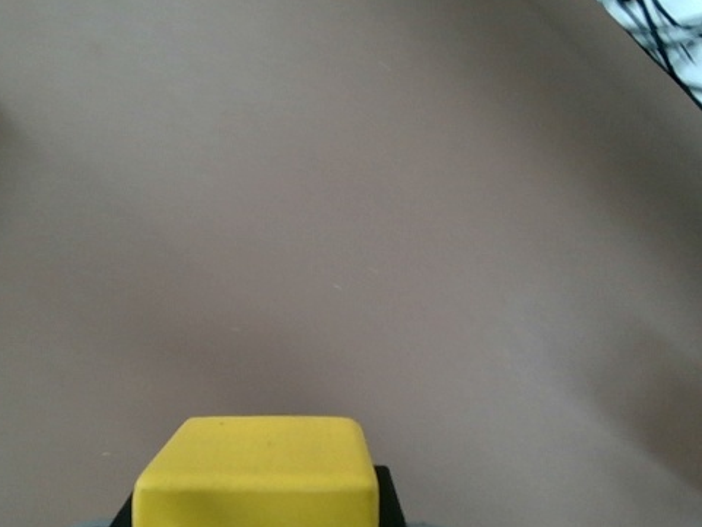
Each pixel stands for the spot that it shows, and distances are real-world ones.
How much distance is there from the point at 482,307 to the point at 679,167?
221 mm

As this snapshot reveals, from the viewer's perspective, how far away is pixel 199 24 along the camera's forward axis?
17.75 inches

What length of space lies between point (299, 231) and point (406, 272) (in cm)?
10.0

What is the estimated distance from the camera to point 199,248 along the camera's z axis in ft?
1.536

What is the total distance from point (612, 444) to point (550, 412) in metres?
0.075

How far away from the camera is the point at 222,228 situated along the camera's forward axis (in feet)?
1.542

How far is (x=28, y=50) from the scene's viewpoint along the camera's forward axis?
430 mm

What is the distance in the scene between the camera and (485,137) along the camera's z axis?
0.502 meters

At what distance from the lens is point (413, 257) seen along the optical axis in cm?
50.2

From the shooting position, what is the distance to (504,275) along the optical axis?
518 mm

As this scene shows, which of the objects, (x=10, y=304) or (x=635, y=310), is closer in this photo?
(x=10, y=304)

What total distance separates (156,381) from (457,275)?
0.280 m

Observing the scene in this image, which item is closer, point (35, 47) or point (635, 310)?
point (35, 47)

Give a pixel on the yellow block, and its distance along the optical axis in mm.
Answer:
(253,521), 109 mm

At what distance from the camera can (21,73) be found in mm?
430

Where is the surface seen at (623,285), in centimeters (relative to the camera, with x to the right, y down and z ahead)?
(25.2, 2.1, 54.0)

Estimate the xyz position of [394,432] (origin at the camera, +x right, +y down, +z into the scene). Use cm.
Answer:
(4.0, 15.6, 51.6)

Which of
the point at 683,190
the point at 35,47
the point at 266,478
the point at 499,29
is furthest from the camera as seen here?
the point at 683,190
